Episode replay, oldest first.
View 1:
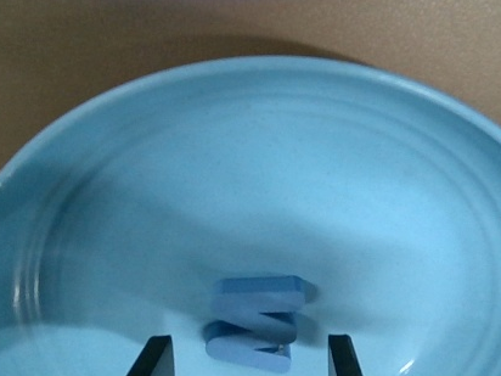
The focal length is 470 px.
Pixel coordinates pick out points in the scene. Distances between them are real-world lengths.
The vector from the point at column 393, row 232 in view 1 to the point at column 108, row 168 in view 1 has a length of 9 centimetres.
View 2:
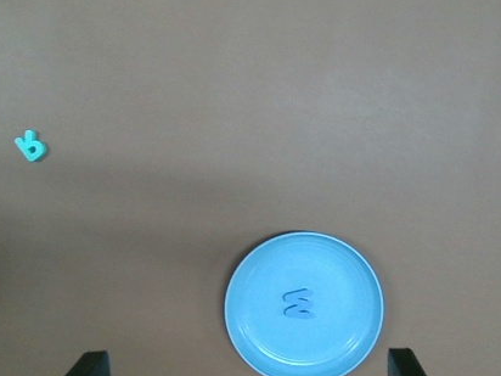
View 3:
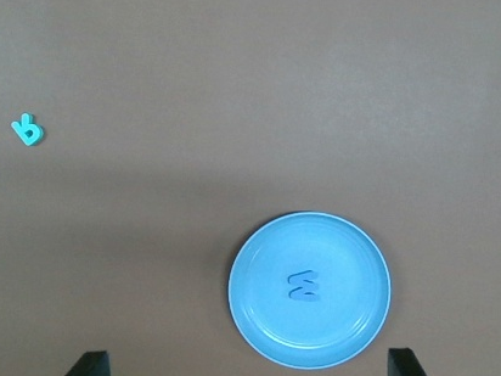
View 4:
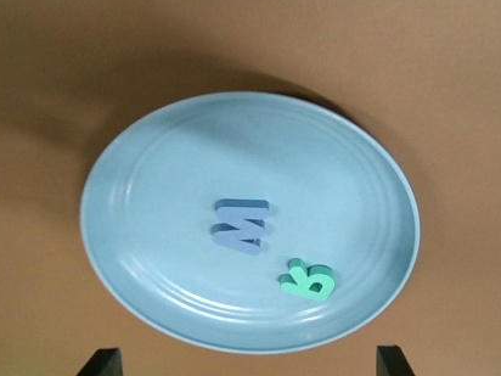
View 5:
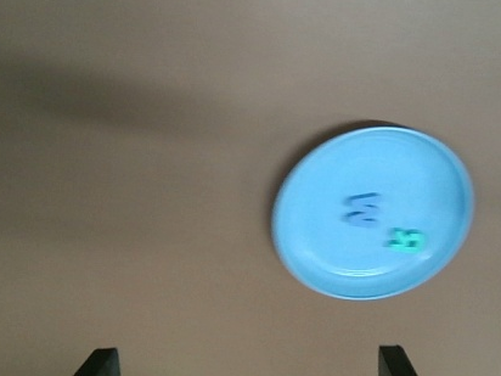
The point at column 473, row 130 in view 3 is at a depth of 56 centimetres.
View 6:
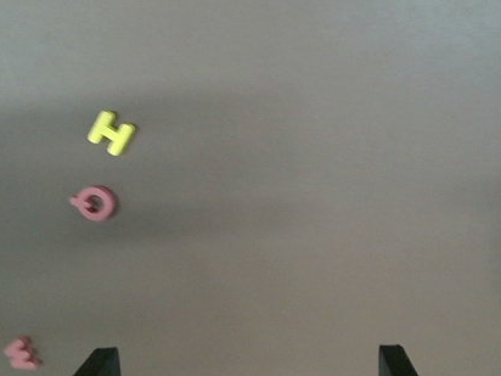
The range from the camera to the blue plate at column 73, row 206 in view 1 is 14 centimetres.
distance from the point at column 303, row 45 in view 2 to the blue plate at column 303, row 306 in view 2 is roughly 33 centimetres
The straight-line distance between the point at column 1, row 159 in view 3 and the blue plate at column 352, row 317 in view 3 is 48 centimetres.
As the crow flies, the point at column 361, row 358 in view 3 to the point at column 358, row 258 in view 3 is 13 centimetres.
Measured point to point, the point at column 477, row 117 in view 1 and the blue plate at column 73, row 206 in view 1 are 12 centimetres apart.
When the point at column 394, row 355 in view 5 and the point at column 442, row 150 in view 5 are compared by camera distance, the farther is the point at column 442, row 150 in view 5.
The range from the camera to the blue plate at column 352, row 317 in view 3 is 59 centimetres.
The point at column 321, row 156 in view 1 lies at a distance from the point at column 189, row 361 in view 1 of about 10 centimetres.
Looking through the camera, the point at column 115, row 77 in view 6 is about 42 centimetres away.
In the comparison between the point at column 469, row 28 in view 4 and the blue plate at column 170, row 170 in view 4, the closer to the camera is the point at column 469, row 28 in view 4.
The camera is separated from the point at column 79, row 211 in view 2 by 61 centimetres.
